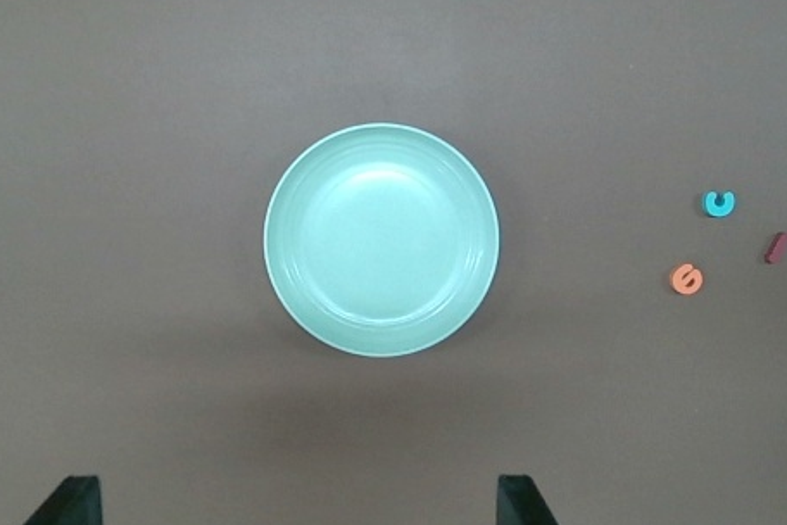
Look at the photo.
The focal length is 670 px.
Q: In this picture, the green plate @ x=382, y=228 is left of the gripper or right?
A. left B. right
A: B
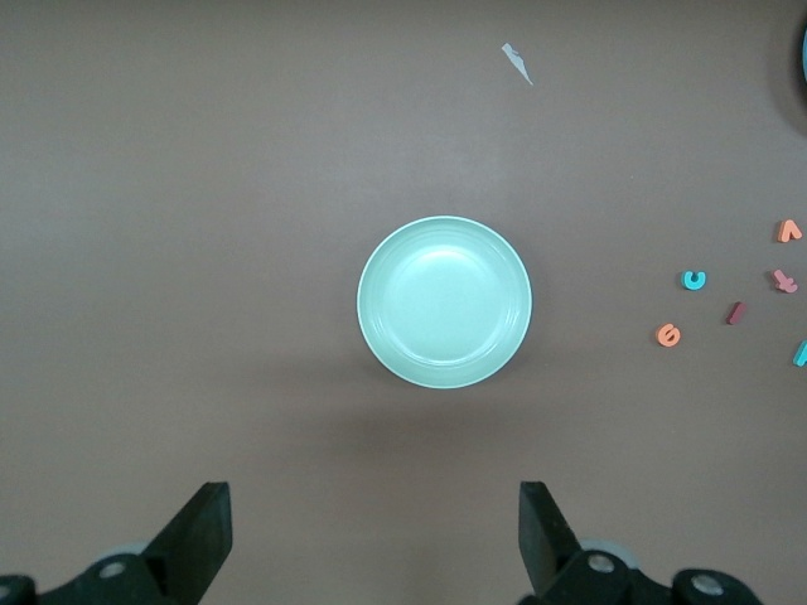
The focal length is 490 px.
Q: In this picture, the green plate @ x=444, y=301 is left of the gripper or right?
A. left B. right
A: B
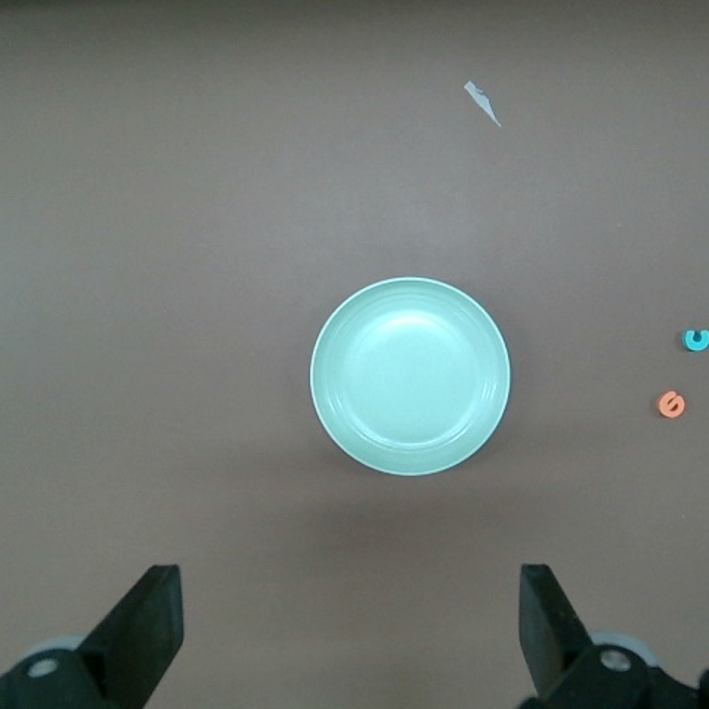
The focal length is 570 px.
Q: In this picture, the green plate @ x=408, y=358 is left of the gripper or right?
A. left B. right
A: B
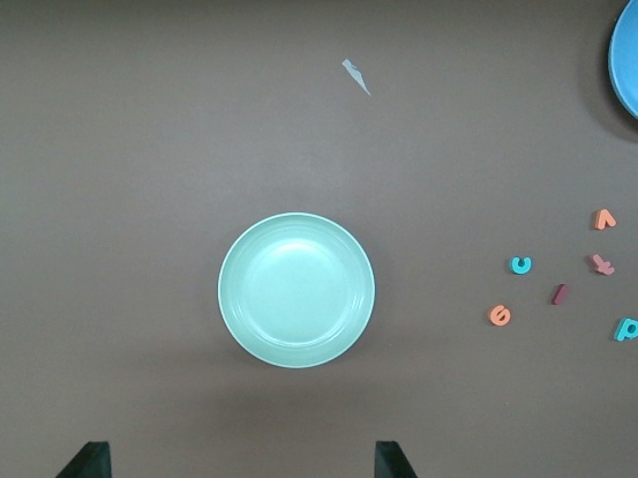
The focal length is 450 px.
Q: In this picture, the green plate @ x=295, y=283 is left of the gripper or right?
A. left B. right
A: B
